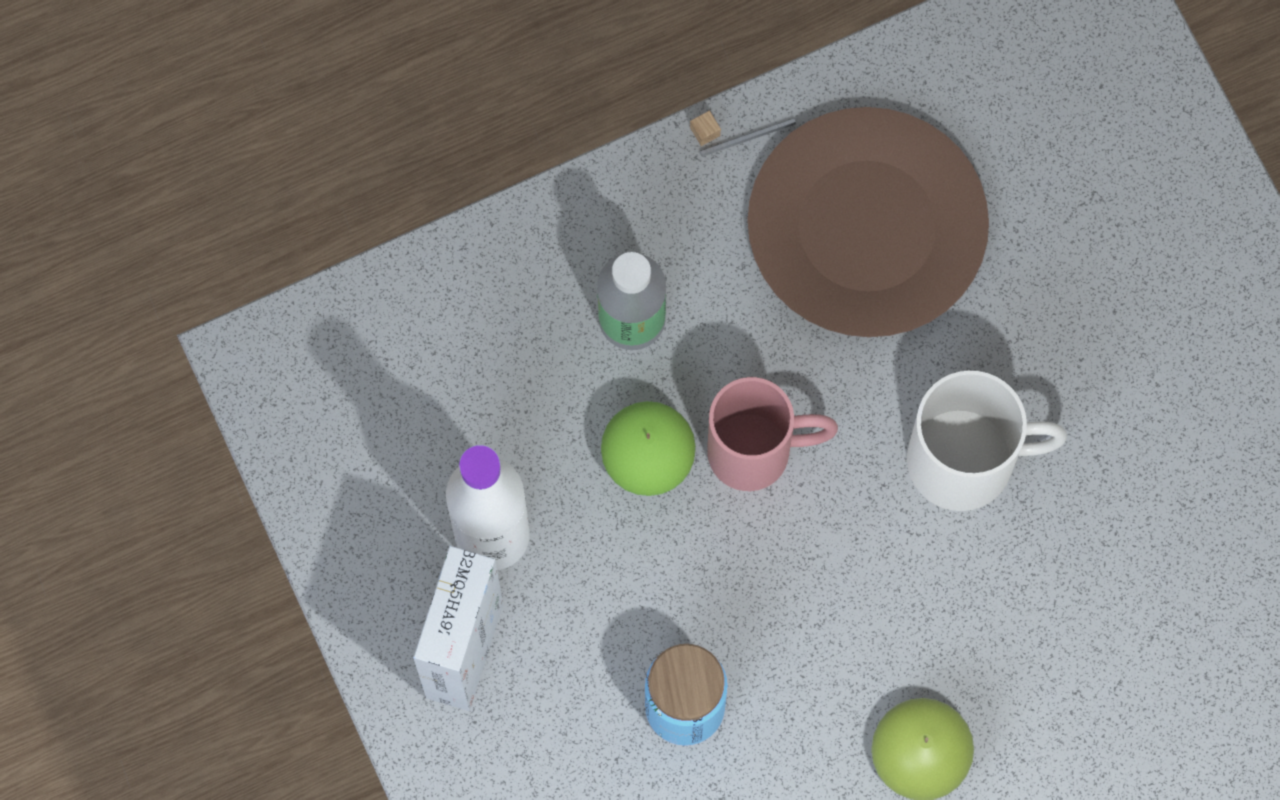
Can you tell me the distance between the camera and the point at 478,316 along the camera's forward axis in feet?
9.98

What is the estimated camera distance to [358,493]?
3004 millimetres

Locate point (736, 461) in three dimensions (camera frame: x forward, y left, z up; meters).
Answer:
(2.917, -0.075, -0.048)

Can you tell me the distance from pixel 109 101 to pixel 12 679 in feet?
2.06

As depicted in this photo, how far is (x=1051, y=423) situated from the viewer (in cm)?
291.9

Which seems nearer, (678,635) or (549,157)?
(678,635)

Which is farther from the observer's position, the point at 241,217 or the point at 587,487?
the point at 241,217

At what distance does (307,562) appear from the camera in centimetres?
298.9

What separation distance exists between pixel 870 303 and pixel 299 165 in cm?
106.9

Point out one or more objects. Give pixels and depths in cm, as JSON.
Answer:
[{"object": "bottle", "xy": [631, 301], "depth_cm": 293.1}, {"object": "mug", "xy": [971, 440], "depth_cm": 301.0}]

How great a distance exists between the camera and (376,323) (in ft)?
9.97

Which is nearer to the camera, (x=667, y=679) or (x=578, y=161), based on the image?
(x=667, y=679)

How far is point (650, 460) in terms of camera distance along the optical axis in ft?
9.65

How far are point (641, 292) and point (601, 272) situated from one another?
0.04 m

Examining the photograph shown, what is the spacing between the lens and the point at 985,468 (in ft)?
9.86

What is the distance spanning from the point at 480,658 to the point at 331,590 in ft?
0.48

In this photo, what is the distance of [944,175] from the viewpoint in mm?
3060

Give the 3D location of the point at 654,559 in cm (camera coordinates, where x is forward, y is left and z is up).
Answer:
(298.9, -1.2, -12.8)
